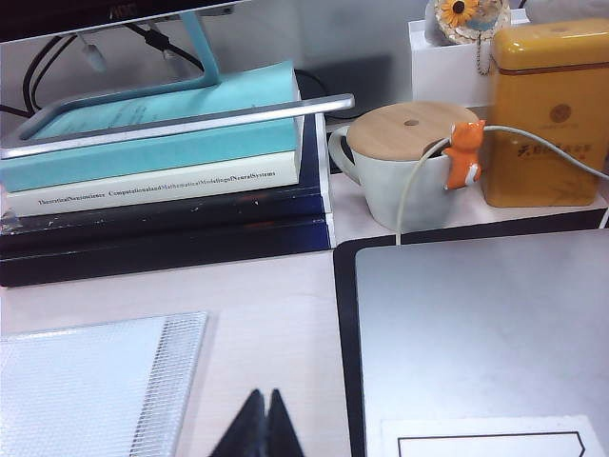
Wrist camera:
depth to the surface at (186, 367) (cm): 27.8
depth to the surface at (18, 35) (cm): 35.7
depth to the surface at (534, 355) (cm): 22.0
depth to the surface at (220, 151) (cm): 35.7
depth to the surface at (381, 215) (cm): 36.8
